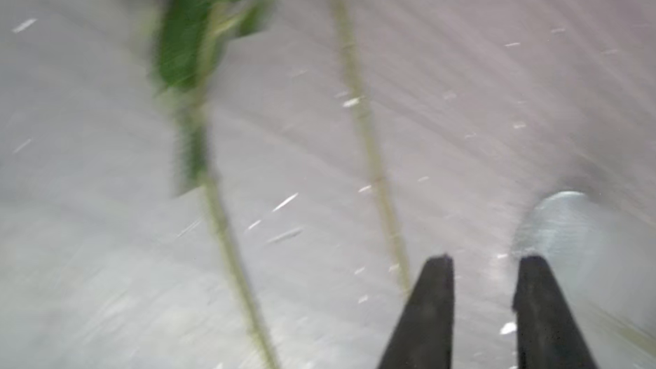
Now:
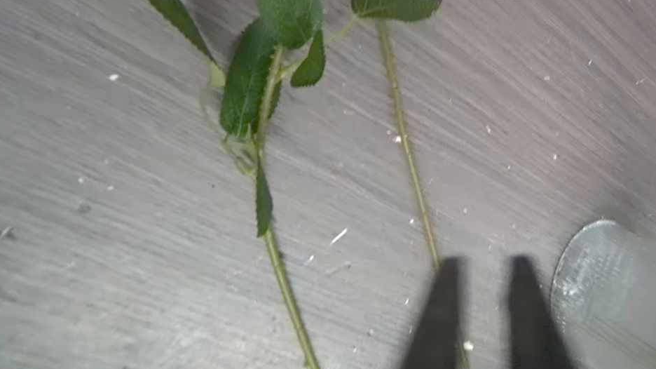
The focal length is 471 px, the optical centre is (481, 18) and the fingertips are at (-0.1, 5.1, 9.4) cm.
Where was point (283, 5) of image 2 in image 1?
out of view
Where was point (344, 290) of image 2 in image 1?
[290, 258]
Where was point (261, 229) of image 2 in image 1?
[194, 191]
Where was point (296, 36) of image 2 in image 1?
out of view
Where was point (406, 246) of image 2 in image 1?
[358, 214]
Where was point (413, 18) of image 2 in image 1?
out of view
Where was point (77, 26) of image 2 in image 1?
out of view
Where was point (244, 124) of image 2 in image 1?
[180, 78]
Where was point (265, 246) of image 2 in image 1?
[202, 211]
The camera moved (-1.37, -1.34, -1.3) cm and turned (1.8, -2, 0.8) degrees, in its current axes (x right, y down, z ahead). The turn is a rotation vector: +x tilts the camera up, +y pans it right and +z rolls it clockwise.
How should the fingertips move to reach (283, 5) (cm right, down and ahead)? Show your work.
Match in image 1: out of view, so can't triangulate
Estimated depth ~ 22.7 cm
Right of the camera = (x - centre x) * depth / focal length = (283 - 481) * 22.7 / 471 = -9.5 cm
Down from the camera = (y - centre y) * depth / focal length = (5 - 18) * 22.7 / 471 = -0.6 cm
Offset = (right, down, depth) - fingertips = (-9.5, -0.6, 22.7) - (-0.1, 5.1, 9.4) = (-9.4, -5.7, 13.3) cm
Between the fingers? no
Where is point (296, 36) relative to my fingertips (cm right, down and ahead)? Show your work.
Match in image 1: out of view, so can't triangulate
Estimated depth ~ 23.6 cm
Right of the camera = (x - centre x) * depth / focal length = (296 - 481) * 23.6 / 471 = -9.3 cm
Down from the camera = (y - centre y) * depth / focal length = (36 - 18) * 23.6 / 471 = 0.9 cm
Offset = (right, down, depth) - fingertips = (-9.3, 0.9, 23.6) - (-0.1, 5.1, 9.4) = (-9.2, -4.2, 14.2) cm
Between the fingers? no
